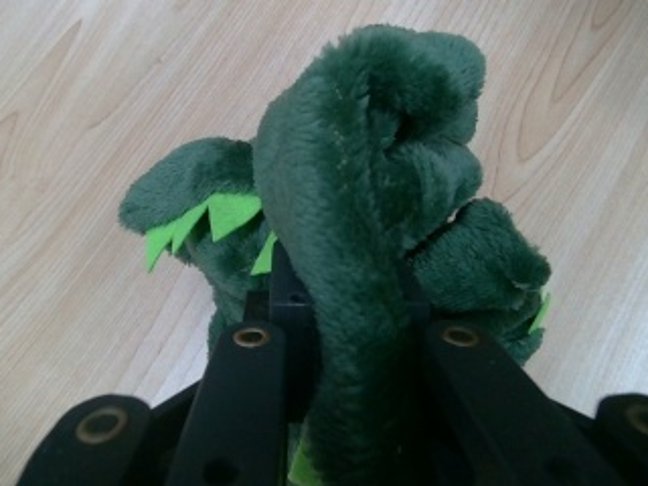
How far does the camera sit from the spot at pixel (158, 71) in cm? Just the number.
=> 25.6
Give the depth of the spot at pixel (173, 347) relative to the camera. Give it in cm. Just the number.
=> 22.8
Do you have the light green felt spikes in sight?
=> yes
